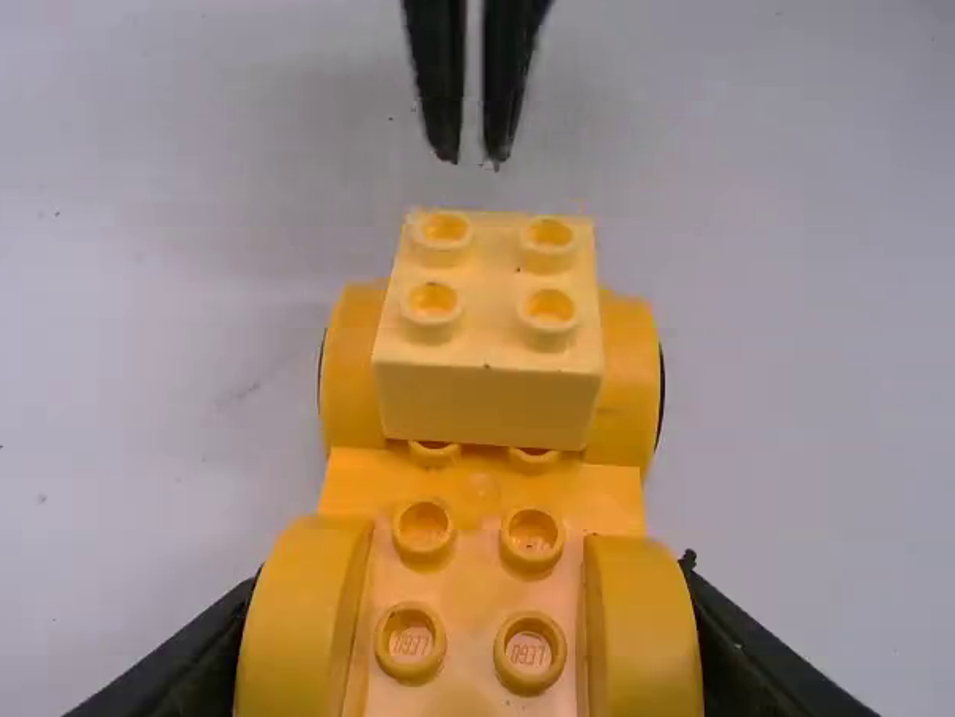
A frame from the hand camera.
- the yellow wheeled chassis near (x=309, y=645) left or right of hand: Left
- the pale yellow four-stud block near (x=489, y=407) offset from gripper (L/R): Right by 0.3 centimeters
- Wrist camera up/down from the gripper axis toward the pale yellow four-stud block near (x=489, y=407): Up
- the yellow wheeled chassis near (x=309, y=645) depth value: 7.3 centimeters
